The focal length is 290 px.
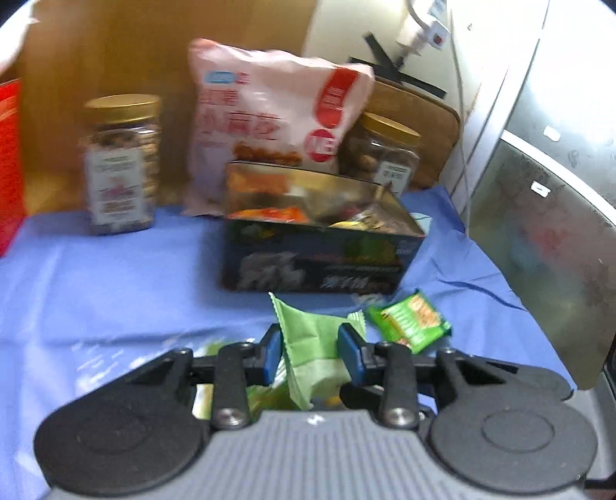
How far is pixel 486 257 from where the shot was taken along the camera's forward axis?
18.71 inches

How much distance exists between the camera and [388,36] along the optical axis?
0.340 m

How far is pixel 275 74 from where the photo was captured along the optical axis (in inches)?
11.10

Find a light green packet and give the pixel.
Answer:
(308, 342)

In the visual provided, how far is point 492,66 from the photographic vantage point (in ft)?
1.401

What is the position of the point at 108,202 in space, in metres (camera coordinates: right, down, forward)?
(-0.232, -0.069, 0.257)

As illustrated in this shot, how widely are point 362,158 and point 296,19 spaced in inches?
9.00

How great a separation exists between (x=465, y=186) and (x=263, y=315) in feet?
1.782

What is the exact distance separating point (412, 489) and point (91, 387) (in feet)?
0.715

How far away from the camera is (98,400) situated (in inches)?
2.10

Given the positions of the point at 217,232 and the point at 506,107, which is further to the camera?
the point at 506,107

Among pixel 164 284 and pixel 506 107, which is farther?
pixel 506 107

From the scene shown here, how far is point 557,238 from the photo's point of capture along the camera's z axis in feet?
1.314

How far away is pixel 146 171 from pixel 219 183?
98mm

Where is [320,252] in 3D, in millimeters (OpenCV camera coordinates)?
(5, -11, 264)

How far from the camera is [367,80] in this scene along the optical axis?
1.089ft

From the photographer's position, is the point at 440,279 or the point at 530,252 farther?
the point at 530,252

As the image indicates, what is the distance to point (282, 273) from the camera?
271mm
